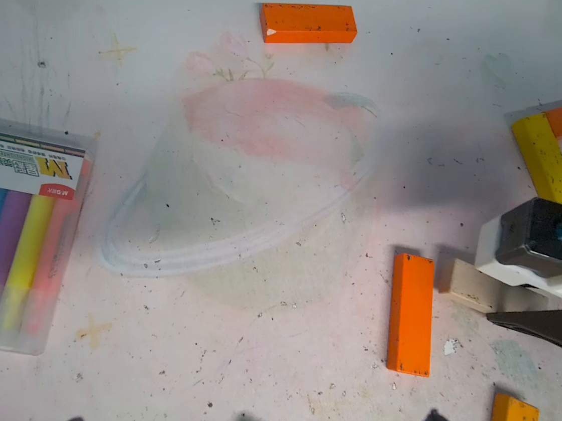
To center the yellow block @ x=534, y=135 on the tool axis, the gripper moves 0.271 meters to the right and 0.014 meters up.
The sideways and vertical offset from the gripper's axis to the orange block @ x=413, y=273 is 0.130 meters to the right and 0.070 meters down.
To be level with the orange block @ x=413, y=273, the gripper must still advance 0.169 meters.
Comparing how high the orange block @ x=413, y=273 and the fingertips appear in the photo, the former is higher.
